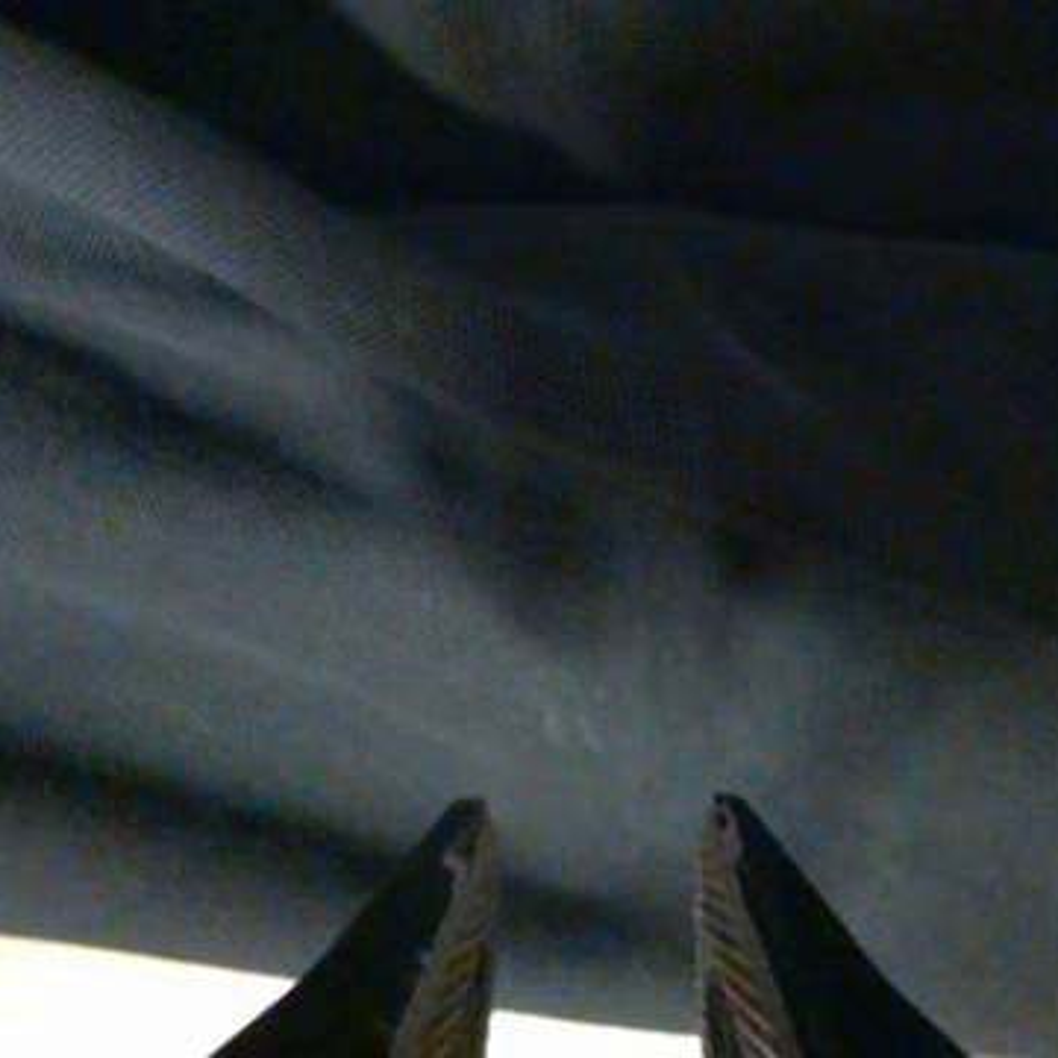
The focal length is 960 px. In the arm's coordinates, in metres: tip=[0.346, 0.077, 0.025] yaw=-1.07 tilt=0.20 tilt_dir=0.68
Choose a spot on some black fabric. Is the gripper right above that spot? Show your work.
Black fabric: at (598, 409)
Where the gripper would land: (609, 720)
Gap right in the picture ≈ -0.002 m
Gap up in the picture ≈ 0.043 m
Picture right, in the arm's axes = (cos(yaw), sin(yaw)) = (cos(-1.07), sin(-1.07)) = (0.480, -0.877)
Picture up, in the arm's axes = (-sin(yaw), cos(yaw)) = (0.877, 0.480)
Move = gap right × picture right + gap up × picture up = -0.002 × (0.480, -0.877) + 0.043 × (0.877, 0.480) = (0.037, 0.022) m
New position = tip + move = (0.346, 0.077) + (0.037, 0.022) = (0.383, 0.099) m
Length of the move = √(0.037² + 0.022²) = 0.043 m
Lined up (within 0.02 m)? 0.043 ≥ 0.02, so no
